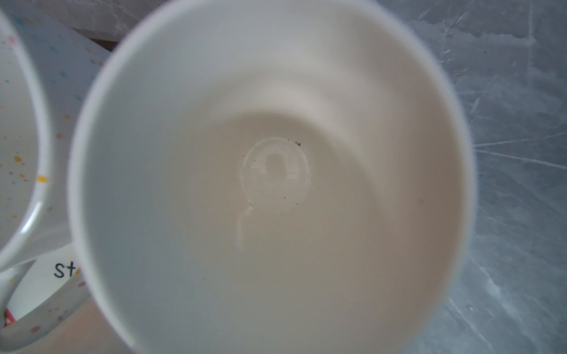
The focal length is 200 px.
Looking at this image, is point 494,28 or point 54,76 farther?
point 494,28

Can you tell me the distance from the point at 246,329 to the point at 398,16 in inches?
7.58

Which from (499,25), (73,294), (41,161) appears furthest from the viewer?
(499,25)

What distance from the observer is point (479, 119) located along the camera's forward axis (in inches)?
5.61

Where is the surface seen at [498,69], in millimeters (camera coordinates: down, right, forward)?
(-67, 157, 140)

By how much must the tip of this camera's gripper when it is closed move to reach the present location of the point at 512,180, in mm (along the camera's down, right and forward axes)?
(-44, 173, 50)

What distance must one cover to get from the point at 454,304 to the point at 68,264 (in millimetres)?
303

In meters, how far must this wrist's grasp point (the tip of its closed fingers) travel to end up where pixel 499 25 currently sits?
0.218

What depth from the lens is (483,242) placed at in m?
0.148

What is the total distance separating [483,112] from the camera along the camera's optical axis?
142 mm

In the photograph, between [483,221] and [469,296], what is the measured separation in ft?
0.179

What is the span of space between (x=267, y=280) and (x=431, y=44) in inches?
7.07

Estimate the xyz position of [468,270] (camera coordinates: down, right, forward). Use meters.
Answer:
(0.070, 0.145, 0.150)

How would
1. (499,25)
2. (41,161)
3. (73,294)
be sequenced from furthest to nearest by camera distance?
(499,25), (73,294), (41,161)

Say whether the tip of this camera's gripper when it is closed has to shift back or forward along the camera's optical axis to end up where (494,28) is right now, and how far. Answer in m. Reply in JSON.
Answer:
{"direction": "forward", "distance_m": 0.044}

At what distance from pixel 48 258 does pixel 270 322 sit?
0.204 meters

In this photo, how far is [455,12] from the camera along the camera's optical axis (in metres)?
0.138

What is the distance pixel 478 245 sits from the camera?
148 mm

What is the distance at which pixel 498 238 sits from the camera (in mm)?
148

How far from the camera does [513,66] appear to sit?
0.139 meters

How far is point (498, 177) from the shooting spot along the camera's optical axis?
145 millimetres

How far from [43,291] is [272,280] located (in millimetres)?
206

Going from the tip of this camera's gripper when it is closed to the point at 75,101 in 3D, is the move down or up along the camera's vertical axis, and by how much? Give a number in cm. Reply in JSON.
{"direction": "up", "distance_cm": 7.0}

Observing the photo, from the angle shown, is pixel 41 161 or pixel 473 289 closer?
pixel 41 161

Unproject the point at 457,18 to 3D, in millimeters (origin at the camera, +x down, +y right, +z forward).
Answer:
(-100, 126, 139)

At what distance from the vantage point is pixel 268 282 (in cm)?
8.0
